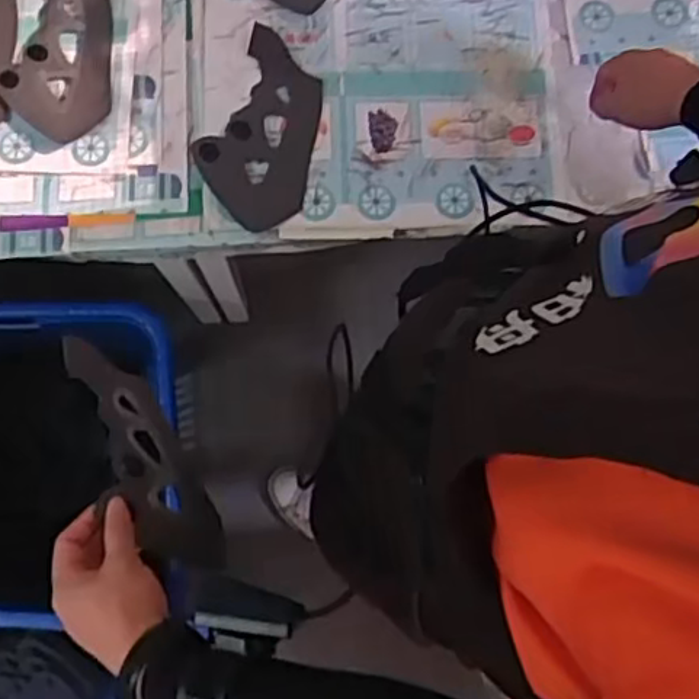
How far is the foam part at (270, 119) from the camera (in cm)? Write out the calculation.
Opposite edges: (256, 23), (261, 233)
Real size ≈ 22.8 cm
Size in the image = √((261 - 256)² + (233 - 23)²) = 210 px
Focal length ≈ 840 px
Distance from the camera = focal length · real size / size in the image = 840 · 22.8 / 210 = 91.2 cm
